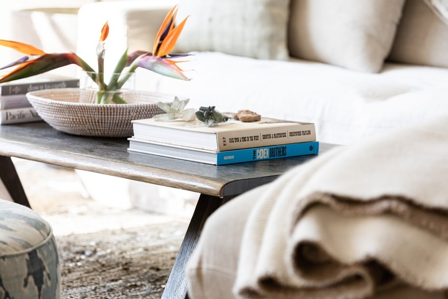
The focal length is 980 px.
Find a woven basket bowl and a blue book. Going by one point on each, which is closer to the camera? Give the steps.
Woven basket bowl: pixel (94, 113), depth ≈ 213.1 cm
Blue book: pixel (222, 154), depth ≈ 190.0 cm
Comparison: 190.0 < 213.1
Closer: blue book
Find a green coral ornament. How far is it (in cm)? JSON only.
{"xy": [211, 116], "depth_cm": 196.8}
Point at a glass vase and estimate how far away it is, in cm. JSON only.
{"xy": [105, 87], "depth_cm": 223.1}
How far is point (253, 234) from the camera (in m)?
1.251
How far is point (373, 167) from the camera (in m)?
1.255
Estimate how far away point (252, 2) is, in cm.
317.4
